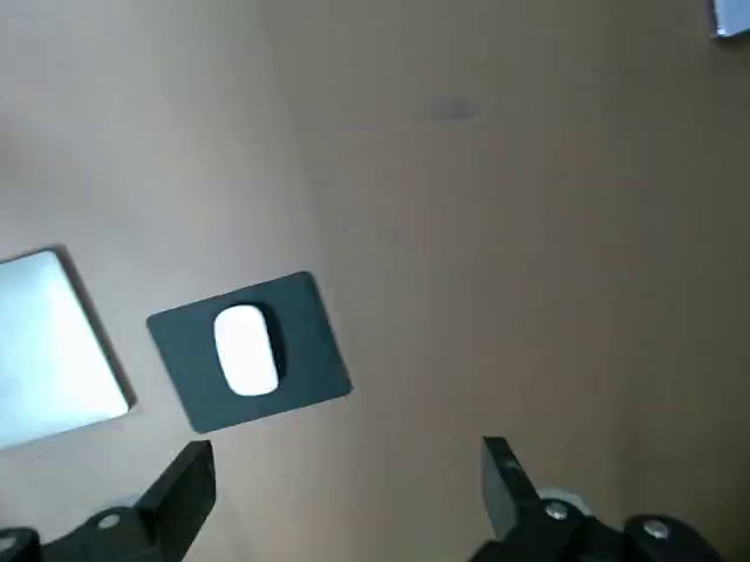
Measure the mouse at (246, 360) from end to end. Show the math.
True span: about 11.0 cm
Edges: (234, 305), (254, 394)
Span in pixels = sqrt((254 - 234)^2 + (394 - 305)^2) = 91 px
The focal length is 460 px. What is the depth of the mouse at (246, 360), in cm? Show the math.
Distance = focal length * true span / span in pixels = 460 * 11.0 / 91 = 55.6 cm
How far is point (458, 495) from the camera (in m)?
0.600
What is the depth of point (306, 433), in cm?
57.4
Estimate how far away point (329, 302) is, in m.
0.531
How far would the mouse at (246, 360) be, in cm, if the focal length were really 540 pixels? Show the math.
Distance = focal length * true span / span in pixels = 540 * 11.0 / 91 = 65.3 cm
